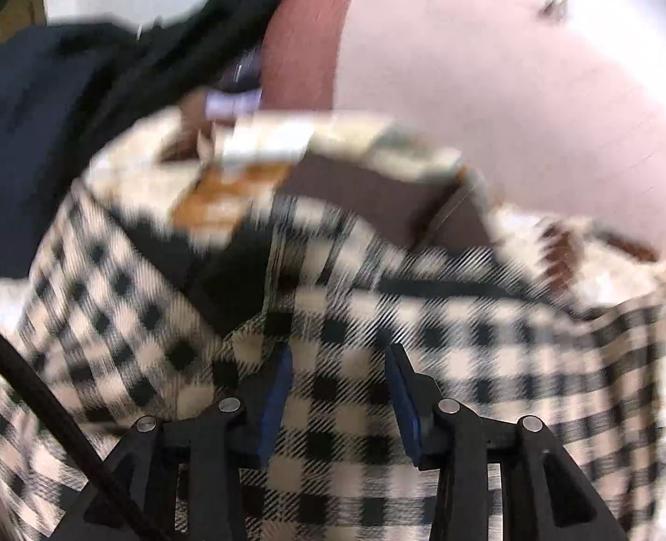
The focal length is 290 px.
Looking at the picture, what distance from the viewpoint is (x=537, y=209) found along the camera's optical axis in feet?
0.816

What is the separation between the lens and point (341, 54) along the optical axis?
0.208 meters

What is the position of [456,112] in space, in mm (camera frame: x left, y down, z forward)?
(-112, -144, 215)

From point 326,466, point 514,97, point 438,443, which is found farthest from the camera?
point 514,97

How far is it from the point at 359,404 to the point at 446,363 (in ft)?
0.152

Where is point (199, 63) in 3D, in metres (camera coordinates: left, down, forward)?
(0.142, -0.219, 0.220)

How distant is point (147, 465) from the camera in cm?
4.7

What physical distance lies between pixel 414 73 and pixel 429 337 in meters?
0.222

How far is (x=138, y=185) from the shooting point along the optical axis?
0.647 feet

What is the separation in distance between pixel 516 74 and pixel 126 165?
0.369m

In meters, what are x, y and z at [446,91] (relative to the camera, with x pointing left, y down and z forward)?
(-0.100, -0.161, 0.205)

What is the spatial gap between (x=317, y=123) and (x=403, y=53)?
0.105 meters

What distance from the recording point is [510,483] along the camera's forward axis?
0.051 m

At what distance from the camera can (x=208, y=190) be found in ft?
0.657

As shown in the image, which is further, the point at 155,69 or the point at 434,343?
the point at 155,69

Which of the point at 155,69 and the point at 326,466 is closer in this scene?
the point at 326,466

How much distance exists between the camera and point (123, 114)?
0.647 ft

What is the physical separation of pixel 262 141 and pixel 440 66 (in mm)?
171

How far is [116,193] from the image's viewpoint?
19.4 cm

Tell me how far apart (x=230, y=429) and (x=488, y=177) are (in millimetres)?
295

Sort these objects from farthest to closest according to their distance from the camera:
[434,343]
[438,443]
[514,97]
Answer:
[514,97]
[434,343]
[438,443]

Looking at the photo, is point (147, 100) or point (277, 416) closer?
point (277, 416)

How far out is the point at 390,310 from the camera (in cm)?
13.4
